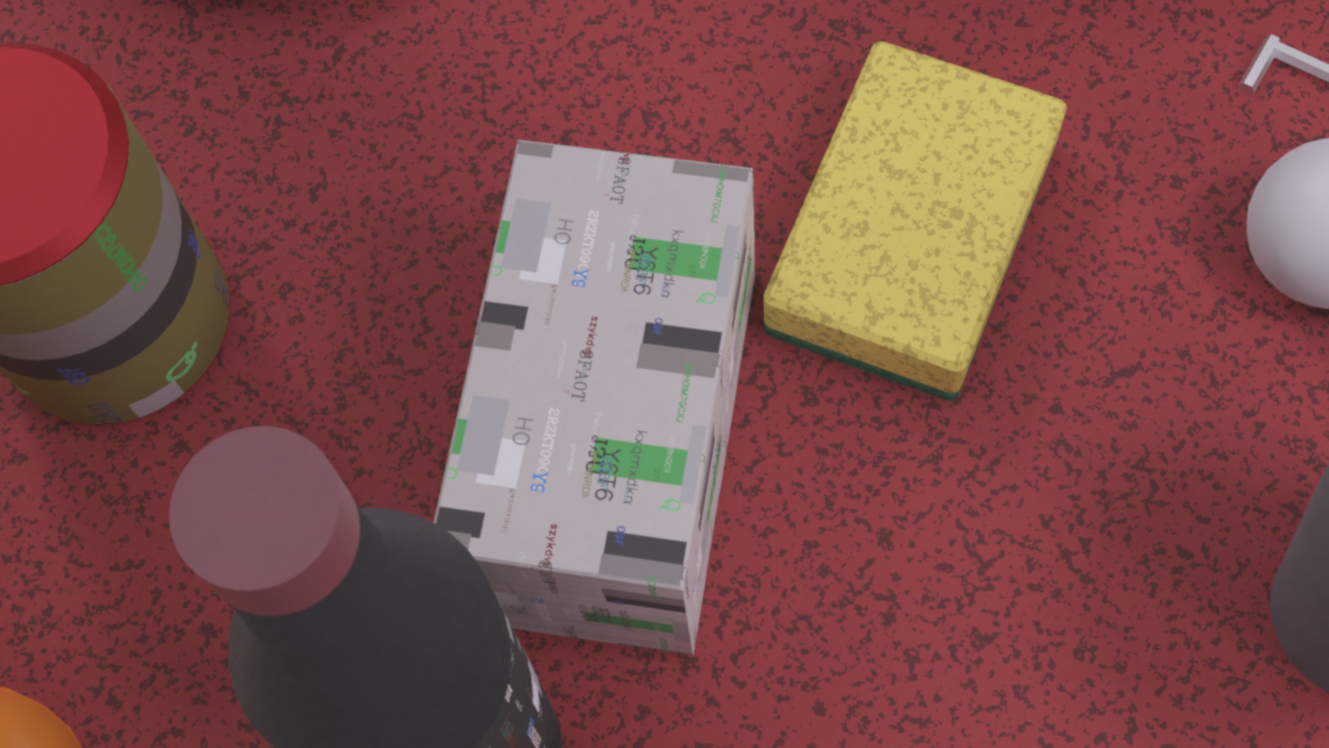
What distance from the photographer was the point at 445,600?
38.9 cm

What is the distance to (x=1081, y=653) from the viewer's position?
53.9 centimetres

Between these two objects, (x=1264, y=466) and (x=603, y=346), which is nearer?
(x=603, y=346)

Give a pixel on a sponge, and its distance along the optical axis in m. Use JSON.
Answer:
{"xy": [913, 220], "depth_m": 0.564}

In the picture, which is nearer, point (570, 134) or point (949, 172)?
point (949, 172)

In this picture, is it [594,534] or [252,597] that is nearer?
[252,597]

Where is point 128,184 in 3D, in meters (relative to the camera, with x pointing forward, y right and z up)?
(0.497, -0.143, 0.051)

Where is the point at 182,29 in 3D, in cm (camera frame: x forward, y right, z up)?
(63.6, -16.5, 11.8)

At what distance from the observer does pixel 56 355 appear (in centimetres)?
52.6

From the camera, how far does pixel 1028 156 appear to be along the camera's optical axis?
0.57 m

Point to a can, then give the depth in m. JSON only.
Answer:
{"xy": [95, 252], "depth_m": 0.494}

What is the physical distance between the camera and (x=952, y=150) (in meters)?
0.57

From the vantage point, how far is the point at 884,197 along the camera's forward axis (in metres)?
0.57

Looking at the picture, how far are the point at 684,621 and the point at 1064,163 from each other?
0.671ft

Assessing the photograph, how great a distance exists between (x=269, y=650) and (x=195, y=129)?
298 millimetres

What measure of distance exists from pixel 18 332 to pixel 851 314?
0.24m

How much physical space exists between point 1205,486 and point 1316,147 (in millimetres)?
105

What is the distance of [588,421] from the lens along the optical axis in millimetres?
496

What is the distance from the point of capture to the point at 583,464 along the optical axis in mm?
491
